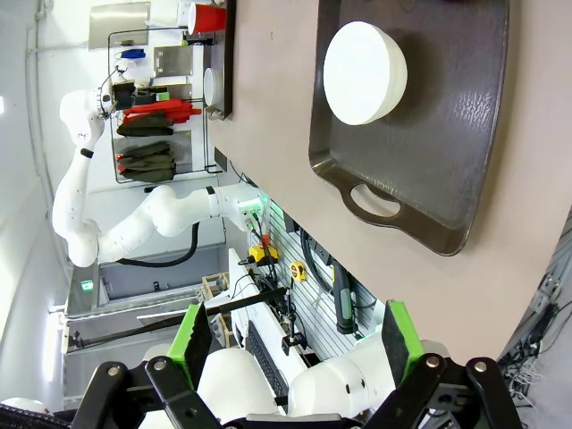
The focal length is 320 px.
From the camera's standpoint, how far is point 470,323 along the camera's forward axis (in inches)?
11.42

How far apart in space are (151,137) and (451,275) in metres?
4.365

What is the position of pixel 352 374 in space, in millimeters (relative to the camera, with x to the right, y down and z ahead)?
(109, 254, 489)

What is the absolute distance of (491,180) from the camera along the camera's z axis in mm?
251

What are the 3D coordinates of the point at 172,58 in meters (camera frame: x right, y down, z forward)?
(-1.450, -2.052, 3.577)

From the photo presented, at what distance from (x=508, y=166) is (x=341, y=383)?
408 millimetres

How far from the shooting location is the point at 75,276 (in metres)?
3.441

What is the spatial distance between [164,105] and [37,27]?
2.053 metres

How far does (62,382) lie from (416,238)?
3599mm

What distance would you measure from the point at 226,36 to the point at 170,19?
339.7 centimetres

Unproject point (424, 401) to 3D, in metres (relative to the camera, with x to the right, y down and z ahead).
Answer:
(0.037, 0.049, 0.073)

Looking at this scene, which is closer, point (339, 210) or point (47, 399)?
point (339, 210)

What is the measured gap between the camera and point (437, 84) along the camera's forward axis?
0.920 ft

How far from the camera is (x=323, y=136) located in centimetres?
47.3

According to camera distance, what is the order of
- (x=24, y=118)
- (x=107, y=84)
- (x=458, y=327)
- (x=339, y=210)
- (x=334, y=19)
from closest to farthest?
(x=458, y=327) < (x=334, y=19) < (x=339, y=210) < (x=107, y=84) < (x=24, y=118)

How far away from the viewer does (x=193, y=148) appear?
436.0cm

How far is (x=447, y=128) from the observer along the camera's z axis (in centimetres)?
28.4

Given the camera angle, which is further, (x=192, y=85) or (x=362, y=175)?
(x=192, y=85)

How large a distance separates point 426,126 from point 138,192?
4.399 m

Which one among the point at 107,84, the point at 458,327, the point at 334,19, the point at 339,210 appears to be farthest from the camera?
the point at 107,84

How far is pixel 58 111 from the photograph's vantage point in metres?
3.038

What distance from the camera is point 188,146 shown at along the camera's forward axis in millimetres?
4315

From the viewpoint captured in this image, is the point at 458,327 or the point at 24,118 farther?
the point at 24,118
